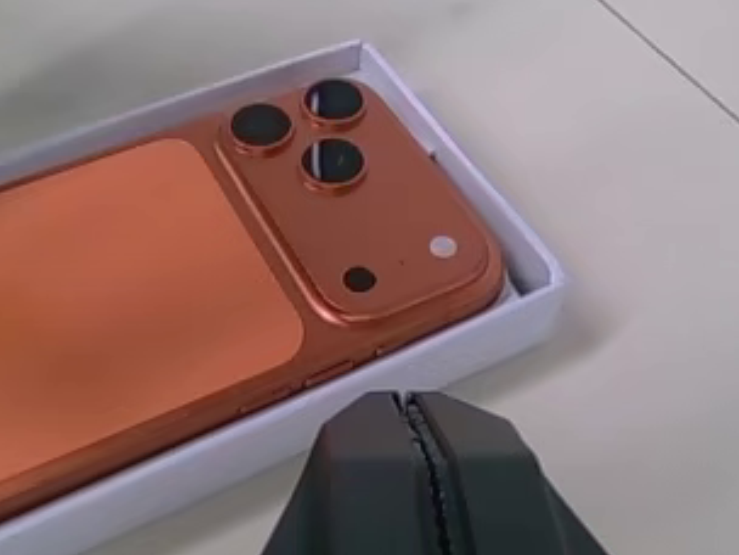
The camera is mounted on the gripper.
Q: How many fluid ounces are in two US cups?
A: 16 fluid ounces
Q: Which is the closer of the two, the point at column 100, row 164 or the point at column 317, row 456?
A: The point at column 317, row 456.
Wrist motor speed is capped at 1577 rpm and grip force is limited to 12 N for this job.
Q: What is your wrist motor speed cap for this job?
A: 1577 rpm
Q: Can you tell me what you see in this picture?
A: An orange smartphone with three camera lenses lies face down in an open white box on a pale surface, with the dark tips of my gripper in front of it.
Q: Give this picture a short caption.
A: Orange smartphone in an open box
